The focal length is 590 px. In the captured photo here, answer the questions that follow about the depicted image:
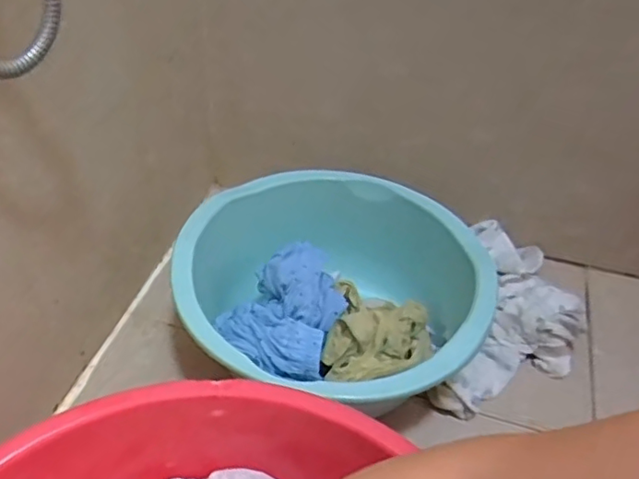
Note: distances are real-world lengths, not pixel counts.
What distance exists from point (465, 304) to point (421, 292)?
0.205 ft

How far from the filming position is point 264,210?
847mm

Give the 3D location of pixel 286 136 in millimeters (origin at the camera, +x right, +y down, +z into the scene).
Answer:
(-54, -166, 950)

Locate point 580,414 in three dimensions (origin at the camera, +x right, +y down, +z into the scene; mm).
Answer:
(329, 221, 762)

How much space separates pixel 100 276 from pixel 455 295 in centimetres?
47.2

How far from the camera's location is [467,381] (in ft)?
2.455

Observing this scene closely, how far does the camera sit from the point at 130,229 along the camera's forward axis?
30.97 inches

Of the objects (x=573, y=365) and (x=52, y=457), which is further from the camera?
(x=573, y=365)

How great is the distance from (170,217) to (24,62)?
47.2cm

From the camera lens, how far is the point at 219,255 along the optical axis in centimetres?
89.3

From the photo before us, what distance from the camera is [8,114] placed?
1.717 ft

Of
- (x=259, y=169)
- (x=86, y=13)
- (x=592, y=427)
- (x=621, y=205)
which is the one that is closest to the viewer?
(x=592, y=427)

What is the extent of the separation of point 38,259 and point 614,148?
30.19 inches

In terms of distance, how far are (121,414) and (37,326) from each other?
0.201 m

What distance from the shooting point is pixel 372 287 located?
872 millimetres

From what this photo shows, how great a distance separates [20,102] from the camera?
53.2 centimetres

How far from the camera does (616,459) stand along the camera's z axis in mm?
302

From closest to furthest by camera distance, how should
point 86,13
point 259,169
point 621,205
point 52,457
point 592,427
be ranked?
1. point 592,427
2. point 52,457
3. point 86,13
4. point 621,205
5. point 259,169

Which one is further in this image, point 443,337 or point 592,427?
point 443,337

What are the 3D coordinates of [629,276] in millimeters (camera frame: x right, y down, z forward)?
(492, 59, 963)

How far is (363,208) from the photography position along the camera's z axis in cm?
83.5

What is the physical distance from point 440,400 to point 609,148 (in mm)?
434

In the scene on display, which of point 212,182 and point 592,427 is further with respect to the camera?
point 212,182
